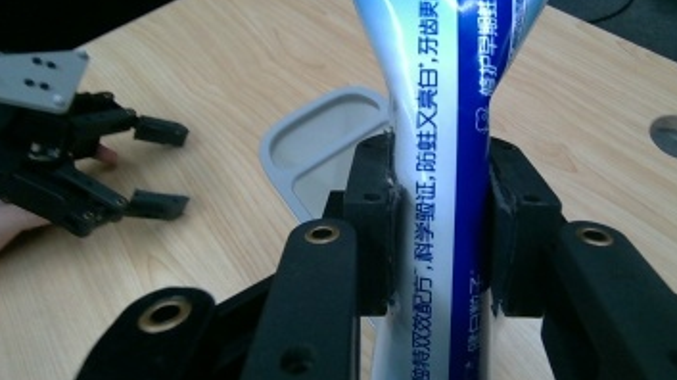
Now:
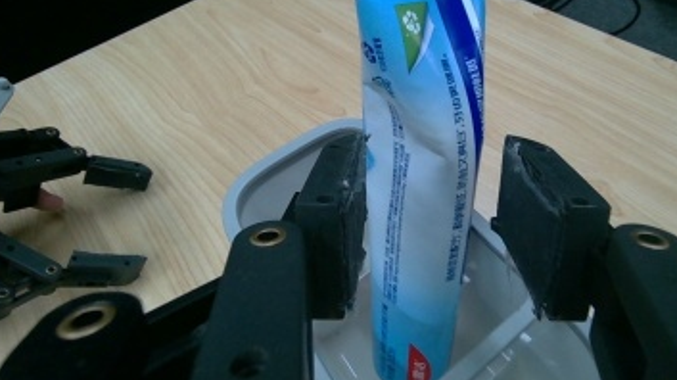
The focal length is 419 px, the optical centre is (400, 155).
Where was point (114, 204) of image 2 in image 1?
[155, 159]
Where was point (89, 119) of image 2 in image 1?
[126, 90]
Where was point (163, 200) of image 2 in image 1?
[195, 157]
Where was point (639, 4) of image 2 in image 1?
out of view
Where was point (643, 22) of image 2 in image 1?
[638, 5]
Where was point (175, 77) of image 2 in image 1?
[199, 54]
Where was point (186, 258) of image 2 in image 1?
[218, 203]
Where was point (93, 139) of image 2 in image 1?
[130, 106]
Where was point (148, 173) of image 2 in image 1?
[185, 131]
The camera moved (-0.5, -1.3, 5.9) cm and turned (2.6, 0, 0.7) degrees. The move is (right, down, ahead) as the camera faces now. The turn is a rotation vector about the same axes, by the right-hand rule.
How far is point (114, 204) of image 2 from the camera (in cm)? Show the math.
Match in image 1: (155, 159)
Lens distortion: small
With the camera's turn undone = (155, 159) rotated by (-2.6, 0, -0.7) degrees = (155, 181)
Disparity in x = 155 − 114 = 41 px
Pixels from centre = 155 − 400 = -245 px
Depth = (focal length × move right − pixels from centre × move ahead) / disparity = (419 × (-0.5) − (-245) × 5.9) / 41 = (-209.5 − (-1445.5)) / 41 = 1236 / 41 = 30.1 cm
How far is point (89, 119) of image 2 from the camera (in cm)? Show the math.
Match in image 1: (126, 90)
Lens distortion: small
With the camera's turn undone = (126, 90) rotated by (-2.6, 0, -0.7) degrees = (127, 113)
Disparity in x = 127 − 89 = 38 px
Pixels from centre = 127 − 400 = -273 px
Depth = (focal length × move right − pixels from centre × move ahead) / disparity = (419 × (-0.5) − (-273) × 5.9) / 38 = (-209.5 − (-1610.7)) / 38 = 1401.2 / 38 = 36.9 cm
